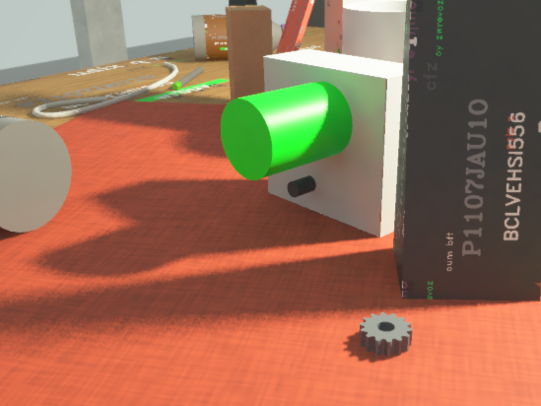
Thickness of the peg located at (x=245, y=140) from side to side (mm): 42
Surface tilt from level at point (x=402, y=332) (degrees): 5
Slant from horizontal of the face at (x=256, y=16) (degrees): 90
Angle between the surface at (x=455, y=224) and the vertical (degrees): 15
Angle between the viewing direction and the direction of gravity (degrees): 68
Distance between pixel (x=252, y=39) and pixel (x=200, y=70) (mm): 223
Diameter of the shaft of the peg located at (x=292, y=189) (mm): 10
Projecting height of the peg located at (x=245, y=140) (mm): 57
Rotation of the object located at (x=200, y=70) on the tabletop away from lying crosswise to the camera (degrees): 80
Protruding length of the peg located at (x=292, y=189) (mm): 15
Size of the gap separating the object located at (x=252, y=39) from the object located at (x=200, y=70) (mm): 98
